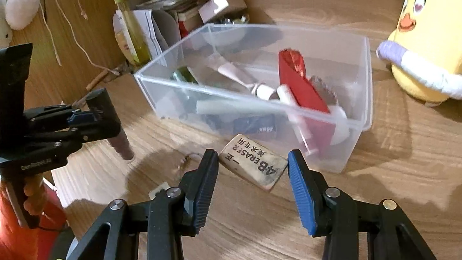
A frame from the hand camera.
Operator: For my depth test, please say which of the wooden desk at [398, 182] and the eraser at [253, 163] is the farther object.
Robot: The wooden desk.
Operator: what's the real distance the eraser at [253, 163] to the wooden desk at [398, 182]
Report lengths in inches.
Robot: 5.9 inches.
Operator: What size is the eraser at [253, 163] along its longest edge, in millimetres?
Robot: 41 millimetres.
